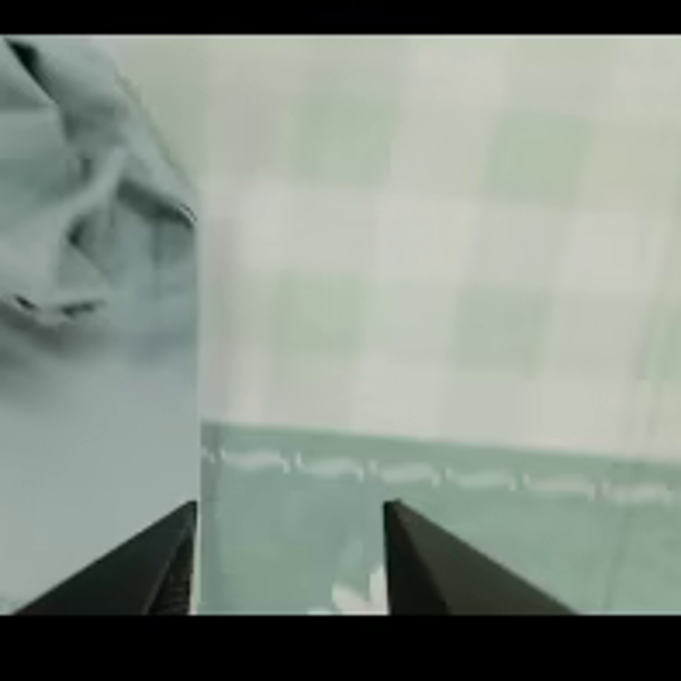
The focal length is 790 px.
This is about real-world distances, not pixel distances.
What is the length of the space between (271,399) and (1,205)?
0.147 metres

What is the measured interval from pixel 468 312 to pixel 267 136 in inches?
4.56

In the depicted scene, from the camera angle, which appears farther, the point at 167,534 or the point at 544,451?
the point at 544,451

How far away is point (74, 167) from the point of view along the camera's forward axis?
0.339 m

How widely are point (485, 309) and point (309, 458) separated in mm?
106

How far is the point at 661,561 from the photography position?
0.386 metres

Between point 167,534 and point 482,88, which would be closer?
point 167,534

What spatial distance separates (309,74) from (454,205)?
0.082m

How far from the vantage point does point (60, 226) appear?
1.121ft

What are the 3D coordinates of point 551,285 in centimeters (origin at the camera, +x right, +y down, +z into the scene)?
(9.1, -2.4, 35.2)

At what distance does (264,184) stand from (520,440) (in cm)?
16.4

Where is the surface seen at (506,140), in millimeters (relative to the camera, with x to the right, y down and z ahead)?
(68, -83, 337)

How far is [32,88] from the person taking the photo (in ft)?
1.080

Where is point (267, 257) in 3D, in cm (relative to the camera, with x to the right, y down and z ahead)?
(-3.2, -3.7, 35.0)

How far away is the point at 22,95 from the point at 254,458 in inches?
7.48

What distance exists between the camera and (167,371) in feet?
1.196

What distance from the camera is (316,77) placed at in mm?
331

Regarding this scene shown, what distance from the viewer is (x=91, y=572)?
0.144 metres

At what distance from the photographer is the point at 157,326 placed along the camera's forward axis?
0.359 meters

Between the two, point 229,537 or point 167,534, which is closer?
point 167,534

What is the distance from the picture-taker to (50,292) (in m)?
0.342
